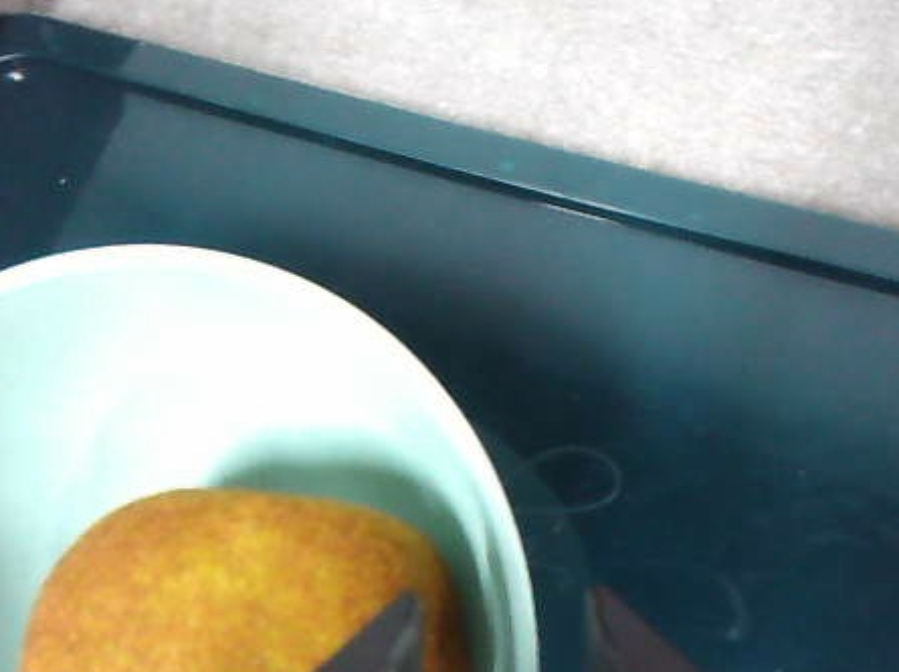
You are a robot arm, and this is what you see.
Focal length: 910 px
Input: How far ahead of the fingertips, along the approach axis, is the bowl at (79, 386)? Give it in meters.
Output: 0.039 m
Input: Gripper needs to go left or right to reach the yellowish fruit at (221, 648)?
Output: left
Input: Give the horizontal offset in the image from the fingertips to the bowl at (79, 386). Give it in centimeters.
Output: 7.0 cm to the left
